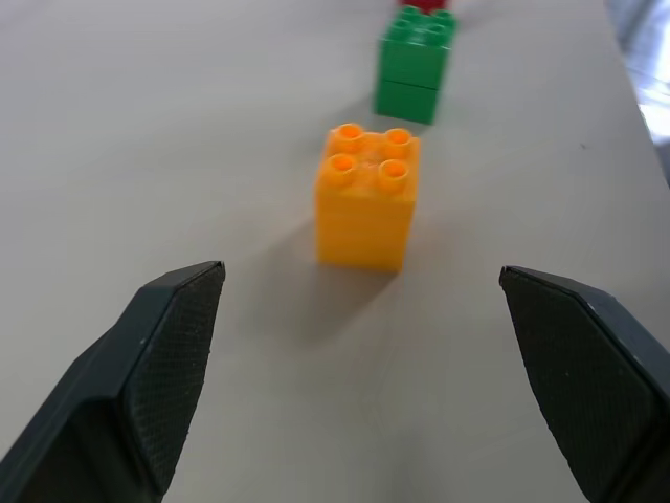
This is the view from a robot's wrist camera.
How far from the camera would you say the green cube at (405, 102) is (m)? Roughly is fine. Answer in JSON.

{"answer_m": 0.22}

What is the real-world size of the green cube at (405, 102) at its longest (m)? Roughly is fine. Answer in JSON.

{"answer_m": 0.03}

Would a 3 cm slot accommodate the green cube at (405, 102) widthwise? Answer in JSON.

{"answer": true}

